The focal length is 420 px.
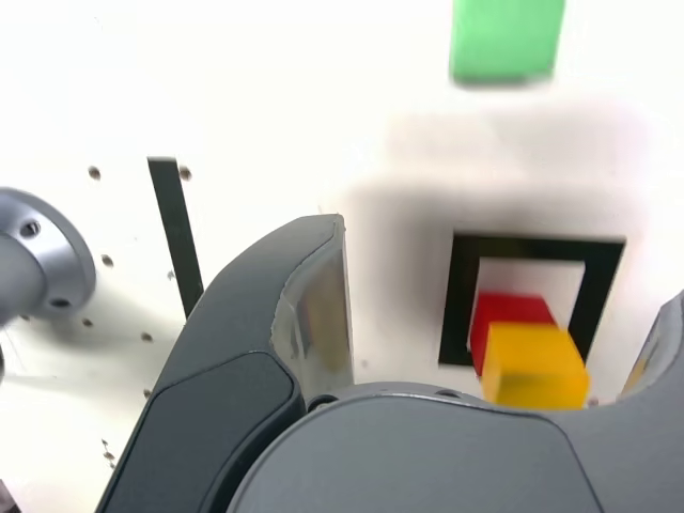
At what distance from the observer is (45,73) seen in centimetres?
24.6

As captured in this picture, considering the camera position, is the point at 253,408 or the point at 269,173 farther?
the point at 269,173

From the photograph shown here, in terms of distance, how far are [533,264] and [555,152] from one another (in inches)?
2.70

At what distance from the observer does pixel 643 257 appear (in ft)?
0.791

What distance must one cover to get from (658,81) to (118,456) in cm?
52.4

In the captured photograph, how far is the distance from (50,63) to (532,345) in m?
0.315

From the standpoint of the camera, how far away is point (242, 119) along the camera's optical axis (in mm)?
240

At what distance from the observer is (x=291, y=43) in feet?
0.714

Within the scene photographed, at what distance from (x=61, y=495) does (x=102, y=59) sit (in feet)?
1.607

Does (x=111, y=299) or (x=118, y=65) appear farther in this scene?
(x=111, y=299)

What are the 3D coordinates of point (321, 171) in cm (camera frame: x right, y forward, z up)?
(-1.0, 24.8, 5.1)

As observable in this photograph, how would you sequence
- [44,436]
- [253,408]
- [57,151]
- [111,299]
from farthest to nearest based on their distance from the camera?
1. [44,436]
2. [111,299]
3. [57,151]
4. [253,408]

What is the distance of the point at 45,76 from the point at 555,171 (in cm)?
30.1

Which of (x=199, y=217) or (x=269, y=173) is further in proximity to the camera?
(x=199, y=217)

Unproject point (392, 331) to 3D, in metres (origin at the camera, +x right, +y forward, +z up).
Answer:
(0.038, 0.294, -0.053)

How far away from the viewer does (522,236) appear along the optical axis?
0.811ft

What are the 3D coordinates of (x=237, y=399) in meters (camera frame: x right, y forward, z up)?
(-0.016, 0.068, -0.023)

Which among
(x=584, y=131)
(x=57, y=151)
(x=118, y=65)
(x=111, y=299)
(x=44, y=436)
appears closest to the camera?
(x=584, y=131)

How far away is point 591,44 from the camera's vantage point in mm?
197

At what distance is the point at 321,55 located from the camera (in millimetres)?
218

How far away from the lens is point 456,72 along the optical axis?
17.8cm

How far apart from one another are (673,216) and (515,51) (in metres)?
0.140

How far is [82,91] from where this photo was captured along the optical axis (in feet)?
0.811
